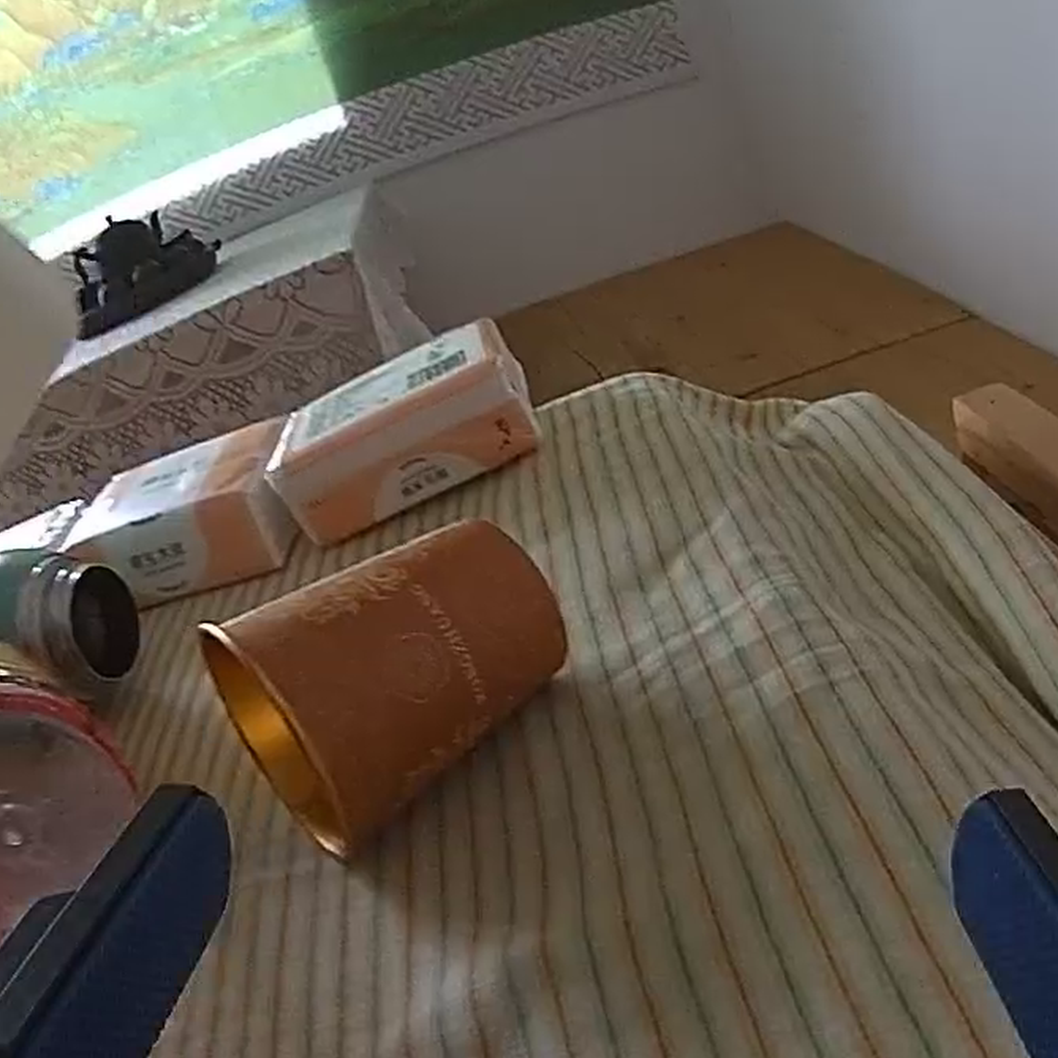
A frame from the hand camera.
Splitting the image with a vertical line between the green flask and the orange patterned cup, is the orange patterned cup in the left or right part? Right
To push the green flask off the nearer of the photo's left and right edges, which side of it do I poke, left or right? Right
